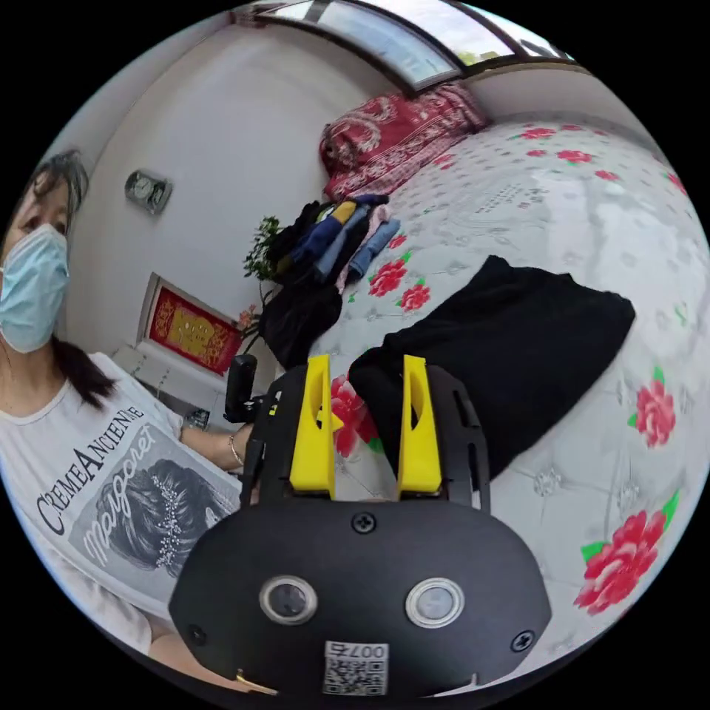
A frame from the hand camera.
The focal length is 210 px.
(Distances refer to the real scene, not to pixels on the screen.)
Could you work out the distance between pixel (309, 194) and pixel (186, 367)? A rough figure will do.
=> 212 centimeters
distance camera pixel (383, 328)
A rough figure will do.
=> 41 centimeters
Could you estimate how far pixel (515, 288) is from the camera? A rough figure will do.
=> 21 centimeters
What is the distance between the camera and pixel (336, 317)? A rough figure will do.
=> 57 centimeters
What depth would a depth sensor at the camera report for pixel (373, 233)? A rough figure will do.
=> 54 centimeters
What is the distance between the camera and pixel (186, 367)? A rough figure will do.
=> 191 centimeters
